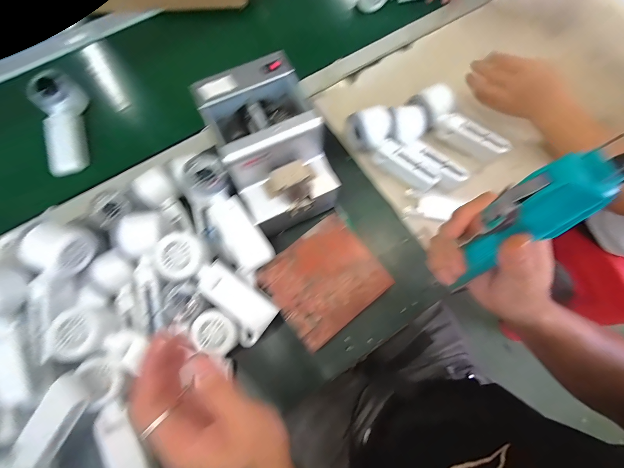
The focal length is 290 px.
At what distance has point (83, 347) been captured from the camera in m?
0.338

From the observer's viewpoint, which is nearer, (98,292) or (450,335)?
(98,292)

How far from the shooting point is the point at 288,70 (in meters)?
0.368

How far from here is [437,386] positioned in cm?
47.7

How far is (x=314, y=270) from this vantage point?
39.9cm

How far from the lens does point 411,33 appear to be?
0.556 meters

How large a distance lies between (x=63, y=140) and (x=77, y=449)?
0.459m

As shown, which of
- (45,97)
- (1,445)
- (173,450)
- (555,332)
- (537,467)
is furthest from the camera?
(45,97)

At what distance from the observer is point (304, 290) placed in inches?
15.38

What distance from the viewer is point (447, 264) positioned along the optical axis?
263 mm

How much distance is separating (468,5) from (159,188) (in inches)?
26.40

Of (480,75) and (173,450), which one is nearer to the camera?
(173,450)

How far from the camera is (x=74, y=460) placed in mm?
376

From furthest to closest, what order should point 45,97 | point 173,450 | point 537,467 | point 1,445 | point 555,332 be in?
point 45,97 > point 537,467 > point 1,445 > point 555,332 > point 173,450

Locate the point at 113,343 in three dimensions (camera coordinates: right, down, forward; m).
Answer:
(-0.233, 0.128, 0.345)

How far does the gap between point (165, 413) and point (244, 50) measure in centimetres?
71.8

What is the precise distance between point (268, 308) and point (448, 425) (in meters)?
0.334

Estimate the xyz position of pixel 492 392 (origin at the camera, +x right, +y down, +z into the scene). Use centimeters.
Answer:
(28.5, 25.0, 46.2)

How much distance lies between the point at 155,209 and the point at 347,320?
0.309 meters

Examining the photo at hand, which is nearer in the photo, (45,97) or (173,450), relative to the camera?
(173,450)

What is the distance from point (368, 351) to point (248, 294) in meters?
0.188

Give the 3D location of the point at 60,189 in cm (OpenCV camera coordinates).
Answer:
(-65.2, -11.5, 76.0)

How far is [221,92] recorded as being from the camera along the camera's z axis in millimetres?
352
